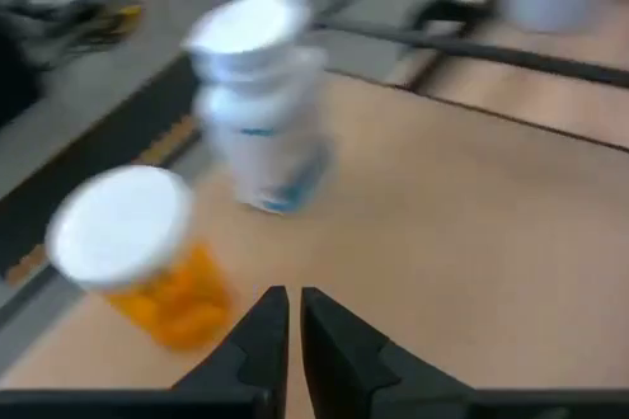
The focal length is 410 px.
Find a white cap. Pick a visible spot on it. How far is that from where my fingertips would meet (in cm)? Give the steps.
Where the fingertips would meet: at (294, 304), depth ≈ 11.0 cm
White cap: at (121, 220), depth ≈ 12.8 cm
Ahead = object depth - fingertip depth = 12.8 - 11.0 = 1.8 cm
Right of the fingertips ≈ -5.2 cm
Down from the fingertips ≈ -2.3 cm
Distance = √(ahead² + right² + down²) = √(1.8² + (-5.2)² + (-2.3)²) = 6.0 cm
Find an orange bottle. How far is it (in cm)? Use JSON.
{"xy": [123, 248], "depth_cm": 12.1}
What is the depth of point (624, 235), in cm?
15.7
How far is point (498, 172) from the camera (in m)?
0.186
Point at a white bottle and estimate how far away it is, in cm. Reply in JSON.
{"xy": [259, 71], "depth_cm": 14.2}
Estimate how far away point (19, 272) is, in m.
1.549
